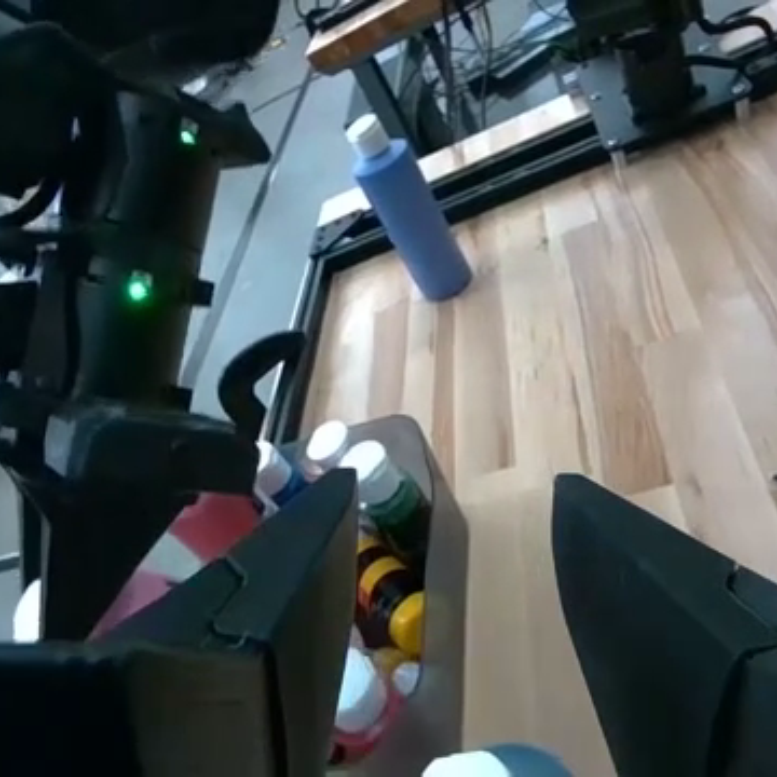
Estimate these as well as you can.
[request] Roughly how long would you say the tall blue bottle is (cm)? Answer in JSON.
[reply] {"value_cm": 16.8}
[request] From this photo, how wide is the tall blue bottle (cm)? Answer in JSON.
[reply] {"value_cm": 4.6}
[request] Say the depth of the tall blue bottle. (Unit: cm) Answer in JSON.
[reply] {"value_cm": 55.0}
